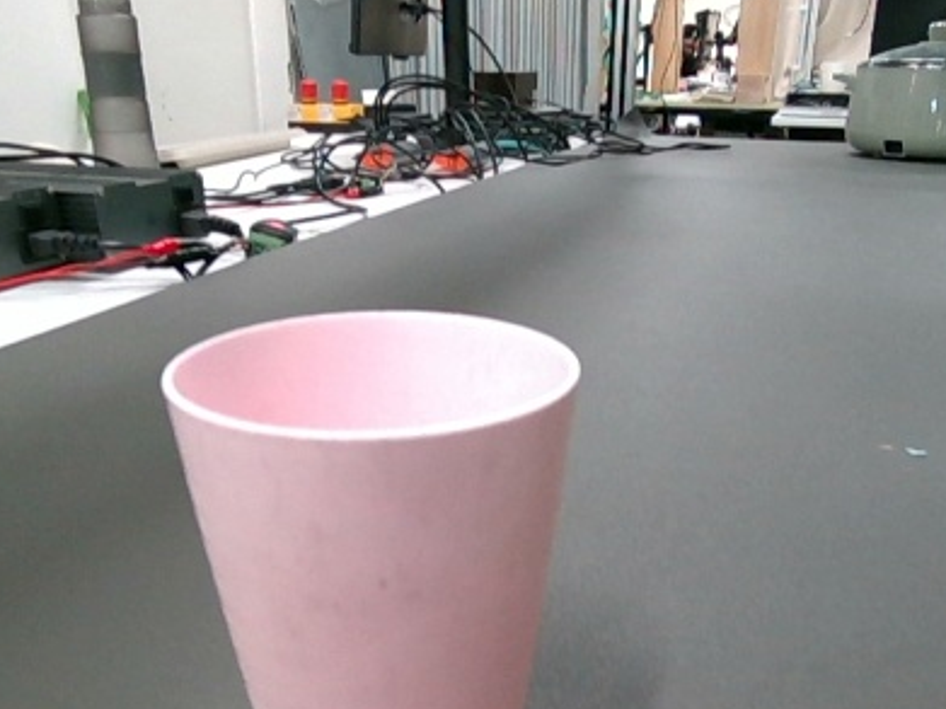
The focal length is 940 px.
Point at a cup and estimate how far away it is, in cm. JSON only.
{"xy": [376, 456], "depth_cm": 14.2}
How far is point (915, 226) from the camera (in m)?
0.84
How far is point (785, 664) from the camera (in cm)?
22.7
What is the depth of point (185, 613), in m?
0.25
